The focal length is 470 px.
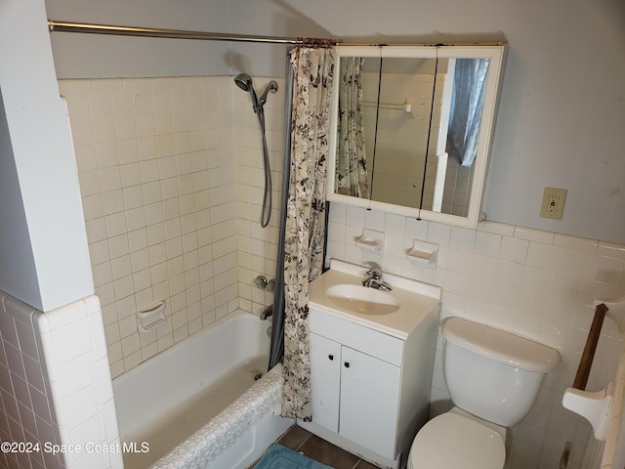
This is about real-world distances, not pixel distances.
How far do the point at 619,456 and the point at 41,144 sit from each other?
137 centimetres

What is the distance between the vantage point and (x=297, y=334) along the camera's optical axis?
84.8 inches

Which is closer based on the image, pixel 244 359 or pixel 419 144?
pixel 419 144

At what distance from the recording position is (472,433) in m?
1.93

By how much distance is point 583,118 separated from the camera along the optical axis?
167cm

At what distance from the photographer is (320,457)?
7.54 feet

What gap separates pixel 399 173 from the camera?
2.08 m

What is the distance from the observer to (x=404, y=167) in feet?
6.78

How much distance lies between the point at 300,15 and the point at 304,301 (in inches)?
52.3

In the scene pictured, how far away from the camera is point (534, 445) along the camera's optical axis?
6.82ft

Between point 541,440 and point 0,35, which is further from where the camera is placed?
point 541,440

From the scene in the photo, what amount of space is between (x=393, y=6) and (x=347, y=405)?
5.75 feet

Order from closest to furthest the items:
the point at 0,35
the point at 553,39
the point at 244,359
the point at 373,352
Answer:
the point at 0,35 → the point at 553,39 → the point at 373,352 → the point at 244,359

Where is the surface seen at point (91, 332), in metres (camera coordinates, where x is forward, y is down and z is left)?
(1.30, 0.27, 0.62)

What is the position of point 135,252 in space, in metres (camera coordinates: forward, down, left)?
(2.22, 0.09, 0.84)

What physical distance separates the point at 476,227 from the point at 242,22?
1.54 meters

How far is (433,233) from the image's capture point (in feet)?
6.88

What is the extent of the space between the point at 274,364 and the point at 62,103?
1650mm

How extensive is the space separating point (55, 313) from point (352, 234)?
1.44 meters

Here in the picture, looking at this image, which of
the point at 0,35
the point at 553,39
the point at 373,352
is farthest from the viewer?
the point at 373,352

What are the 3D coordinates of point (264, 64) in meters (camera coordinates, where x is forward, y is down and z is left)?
(2.37, -0.86, 0.25)

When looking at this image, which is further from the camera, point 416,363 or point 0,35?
point 416,363

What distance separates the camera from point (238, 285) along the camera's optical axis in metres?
2.90
